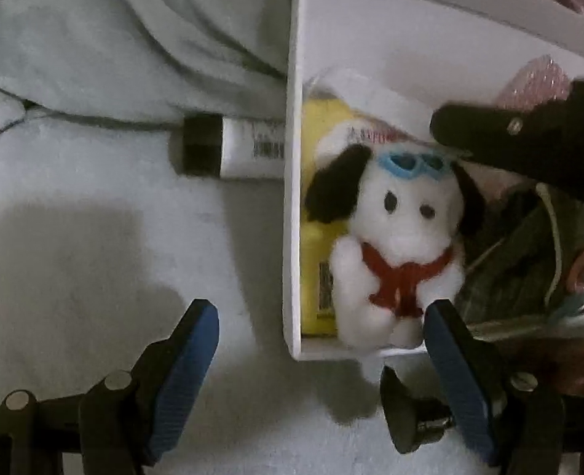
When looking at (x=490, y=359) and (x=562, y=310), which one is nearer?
(x=490, y=359)

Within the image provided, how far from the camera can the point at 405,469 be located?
0.443ft

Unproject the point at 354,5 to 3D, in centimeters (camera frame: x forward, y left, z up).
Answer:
(17.5, -3.2, 12.5)

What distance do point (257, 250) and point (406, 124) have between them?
0.300ft

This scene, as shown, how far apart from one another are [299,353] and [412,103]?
0.394ft

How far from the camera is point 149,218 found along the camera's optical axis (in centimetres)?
18.2

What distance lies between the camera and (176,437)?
0.263 feet

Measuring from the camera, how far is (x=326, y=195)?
0.13m

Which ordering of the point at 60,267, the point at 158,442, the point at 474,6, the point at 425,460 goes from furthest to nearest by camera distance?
the point at 474,6 > the point at 60,267 > the point at 425,460 > the point at 158,442

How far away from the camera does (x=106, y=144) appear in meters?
0.20

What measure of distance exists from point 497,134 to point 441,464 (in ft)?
0.46

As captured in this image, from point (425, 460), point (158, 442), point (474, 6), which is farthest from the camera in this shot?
point (474, 6)

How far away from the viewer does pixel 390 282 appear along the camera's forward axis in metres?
0.12

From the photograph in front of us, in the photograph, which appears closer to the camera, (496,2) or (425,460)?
(425,460)

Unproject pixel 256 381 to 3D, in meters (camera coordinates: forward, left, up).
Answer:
(0.150, 0.016, -0.060)

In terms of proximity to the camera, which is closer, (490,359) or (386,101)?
(490,359)

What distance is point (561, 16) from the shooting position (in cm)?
17.1

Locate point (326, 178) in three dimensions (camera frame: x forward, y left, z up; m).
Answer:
(0.131, -0.012, 0.021)

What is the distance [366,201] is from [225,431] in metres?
0.10

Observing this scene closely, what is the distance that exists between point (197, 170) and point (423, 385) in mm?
156

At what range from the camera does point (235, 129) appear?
189 millimetres

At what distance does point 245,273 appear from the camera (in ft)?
0.57

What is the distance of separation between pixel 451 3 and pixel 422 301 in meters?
0.18
